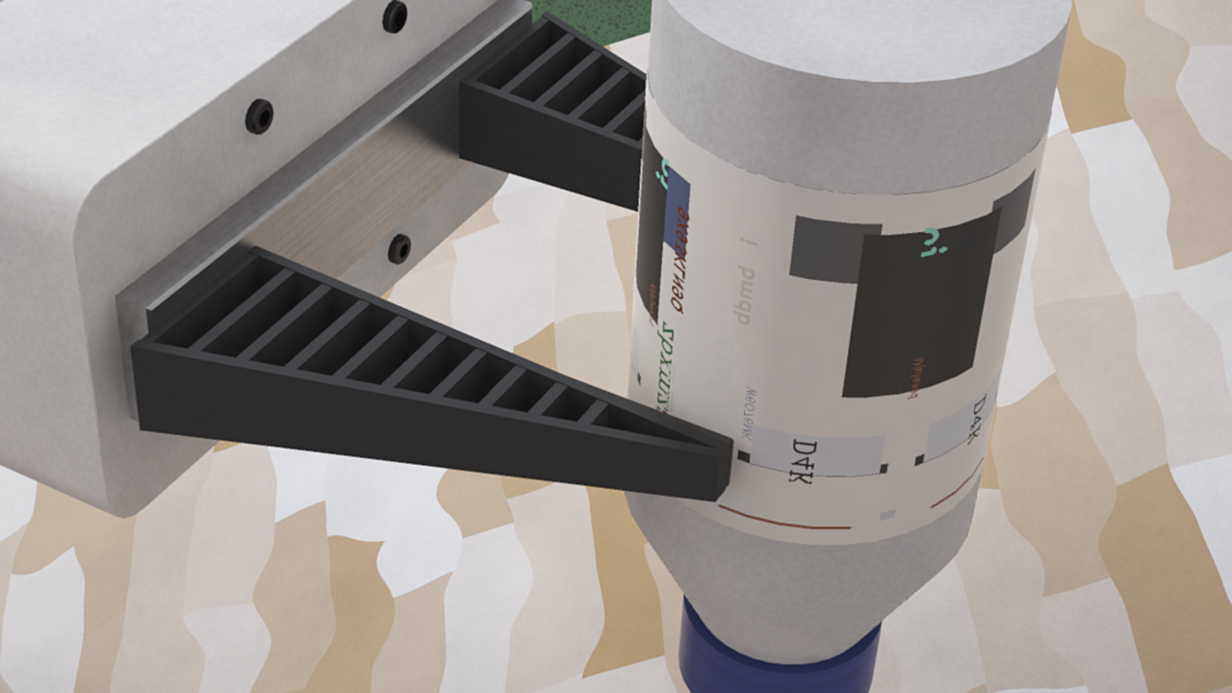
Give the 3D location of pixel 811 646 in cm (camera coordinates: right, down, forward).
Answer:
(2.8, 4.2, 30.7)

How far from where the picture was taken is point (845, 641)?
0.31m

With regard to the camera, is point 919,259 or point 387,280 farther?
point 387,280

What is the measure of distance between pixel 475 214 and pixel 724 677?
32.8cm

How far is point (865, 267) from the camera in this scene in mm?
258

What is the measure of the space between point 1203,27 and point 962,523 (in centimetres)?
32.7

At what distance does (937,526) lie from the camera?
29.1cm

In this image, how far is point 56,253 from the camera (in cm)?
27.7

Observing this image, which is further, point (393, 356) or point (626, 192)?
point (626, 192)

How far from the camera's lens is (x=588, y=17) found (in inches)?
70.66

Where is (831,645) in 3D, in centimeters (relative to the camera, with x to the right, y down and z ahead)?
(3.1, 4.3, 30.9)

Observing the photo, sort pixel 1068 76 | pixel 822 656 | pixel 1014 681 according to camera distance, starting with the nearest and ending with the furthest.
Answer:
pixel 822 656
pixel 1014 681
pixel 1068 76

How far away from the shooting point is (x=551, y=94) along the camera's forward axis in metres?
0.34

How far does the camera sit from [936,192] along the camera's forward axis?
0.25 meters

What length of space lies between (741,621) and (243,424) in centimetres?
7.4

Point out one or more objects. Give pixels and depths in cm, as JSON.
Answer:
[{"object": "bottle", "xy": [830, 305], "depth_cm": 26.1}]

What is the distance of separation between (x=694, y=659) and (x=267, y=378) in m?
0.08

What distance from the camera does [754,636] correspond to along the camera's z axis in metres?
0.31
